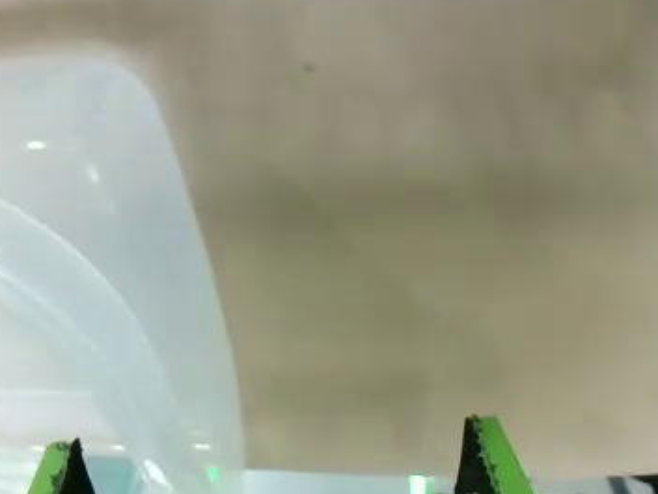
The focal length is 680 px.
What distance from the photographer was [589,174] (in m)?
0.182

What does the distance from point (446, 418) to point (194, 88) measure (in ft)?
0.502

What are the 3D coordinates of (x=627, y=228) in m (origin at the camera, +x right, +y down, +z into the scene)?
(0.090, -0.006, 0.192)

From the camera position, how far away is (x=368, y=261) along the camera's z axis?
0.205m

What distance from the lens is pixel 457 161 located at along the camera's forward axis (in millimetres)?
182

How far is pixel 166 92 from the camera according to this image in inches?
6.80

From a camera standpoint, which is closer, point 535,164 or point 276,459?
point 535,164

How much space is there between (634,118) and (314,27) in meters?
0.089

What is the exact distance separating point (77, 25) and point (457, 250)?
0.409ft

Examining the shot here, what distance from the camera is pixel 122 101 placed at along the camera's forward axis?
6.83 inches

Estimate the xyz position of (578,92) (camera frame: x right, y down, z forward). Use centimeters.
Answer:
(6.6, -4.1, 16.7)

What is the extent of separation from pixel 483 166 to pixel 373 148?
3.1cm

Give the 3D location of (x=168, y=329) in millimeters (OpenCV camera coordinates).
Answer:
(-52, 27, 216)

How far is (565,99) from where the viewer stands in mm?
169

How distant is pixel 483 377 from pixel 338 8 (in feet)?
0.455

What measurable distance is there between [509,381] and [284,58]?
0.458ft

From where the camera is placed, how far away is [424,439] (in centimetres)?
25.7

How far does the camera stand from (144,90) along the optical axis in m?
0.172

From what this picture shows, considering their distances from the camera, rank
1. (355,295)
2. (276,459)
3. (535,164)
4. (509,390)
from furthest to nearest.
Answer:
(276,459) > (509,390) > (355,295) > (535,164)

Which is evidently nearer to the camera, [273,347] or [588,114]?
[588,114]

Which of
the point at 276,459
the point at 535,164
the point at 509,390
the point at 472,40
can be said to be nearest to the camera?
the point at 472,40

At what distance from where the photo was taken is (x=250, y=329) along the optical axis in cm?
22.5

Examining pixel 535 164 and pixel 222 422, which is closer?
pixel 535 164
